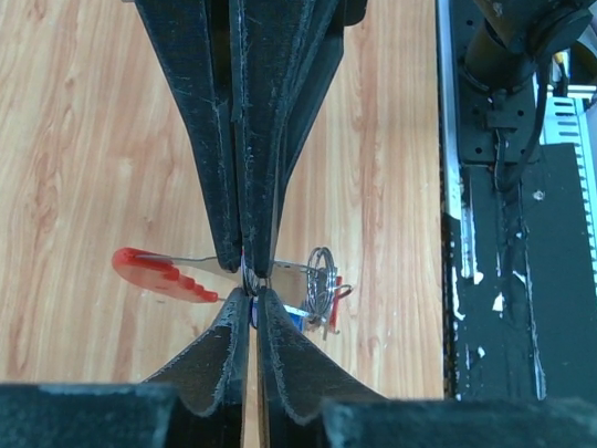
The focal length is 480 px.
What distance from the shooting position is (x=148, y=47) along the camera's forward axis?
0.493m

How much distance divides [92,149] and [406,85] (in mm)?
313

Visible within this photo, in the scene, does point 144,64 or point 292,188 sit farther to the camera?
point 144,64

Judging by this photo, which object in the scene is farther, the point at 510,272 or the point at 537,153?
the point at 537,153

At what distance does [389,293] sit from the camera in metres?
0.416

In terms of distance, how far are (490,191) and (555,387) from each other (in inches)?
6.76

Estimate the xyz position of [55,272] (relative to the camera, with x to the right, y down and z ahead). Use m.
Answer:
(-0.221, 0.044, 0.415)

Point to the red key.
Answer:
(157, 274)

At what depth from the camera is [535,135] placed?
1.399 feet

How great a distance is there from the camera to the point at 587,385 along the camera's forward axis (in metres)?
0.392

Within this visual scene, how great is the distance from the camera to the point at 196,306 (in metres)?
0.408

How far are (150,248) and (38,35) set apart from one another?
277mm

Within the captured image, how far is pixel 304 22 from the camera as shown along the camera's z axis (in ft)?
0.321

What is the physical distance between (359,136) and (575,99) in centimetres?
20.9

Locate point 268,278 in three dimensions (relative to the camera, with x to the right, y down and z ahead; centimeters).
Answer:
(-0.9, 1.6, 13.7)

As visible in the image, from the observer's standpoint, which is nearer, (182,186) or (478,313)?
(478,313)

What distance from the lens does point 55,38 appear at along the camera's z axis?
19.52 inches

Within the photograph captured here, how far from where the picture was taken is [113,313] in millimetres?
404
